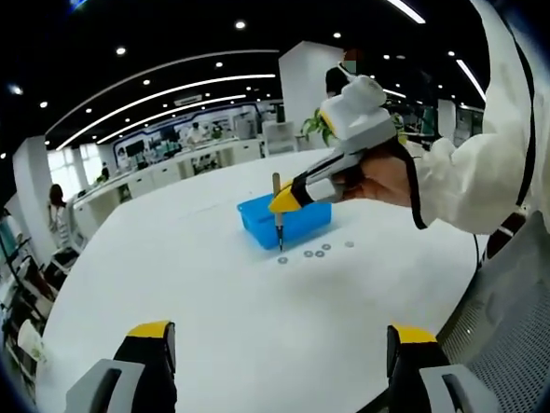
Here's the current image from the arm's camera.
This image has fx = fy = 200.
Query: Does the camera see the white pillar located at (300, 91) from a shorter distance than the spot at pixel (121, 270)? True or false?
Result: false
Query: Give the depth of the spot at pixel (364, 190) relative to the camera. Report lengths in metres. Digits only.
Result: 0.236
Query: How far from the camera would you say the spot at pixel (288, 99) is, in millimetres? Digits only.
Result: 3507
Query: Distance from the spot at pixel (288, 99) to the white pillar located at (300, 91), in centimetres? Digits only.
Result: 38.5
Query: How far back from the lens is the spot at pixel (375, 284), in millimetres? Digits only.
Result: 229
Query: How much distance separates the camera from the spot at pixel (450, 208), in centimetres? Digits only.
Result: 15.3
